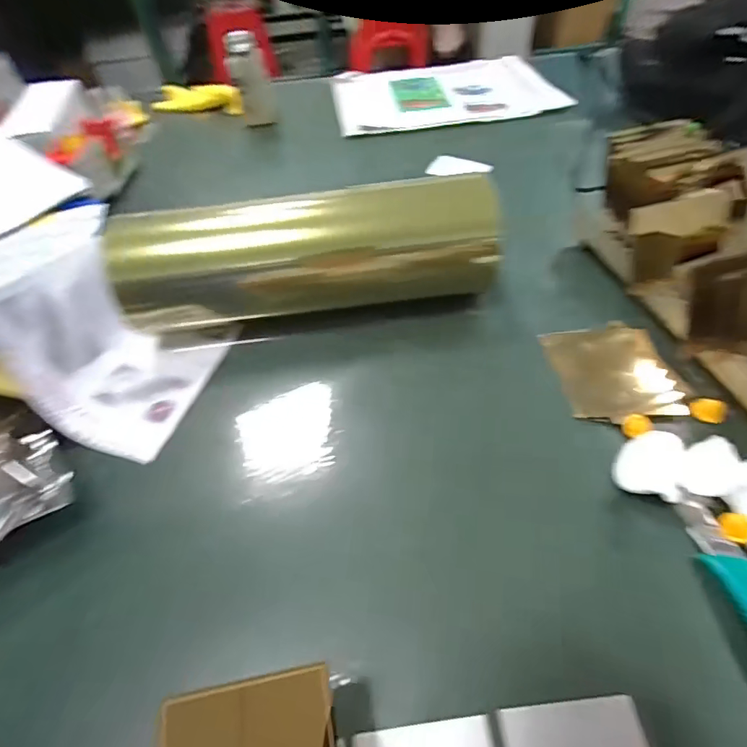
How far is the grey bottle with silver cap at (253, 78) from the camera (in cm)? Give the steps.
Endpoints: (235, 30), (265, 125)
Real size ≈ 16.5 cm
Size in pixels = √((265 − 235)² + (125 − 30)²) = 100 px
Focal length ≈ 450 px
Depth = focal length × real size / size in pixels = 450 × 16.5 / 100 = 74.2 cm
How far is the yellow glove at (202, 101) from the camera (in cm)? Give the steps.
Endpoints: (151, 104), (242, 107)
Real size ≈ 16.6 cm
Size in pixels = √((242 − 151)² + (107 − 104)²) = 91 px
Depth = focal length × real size / size in pixels = 450 × 16.6 / 91 = 82.1 cm
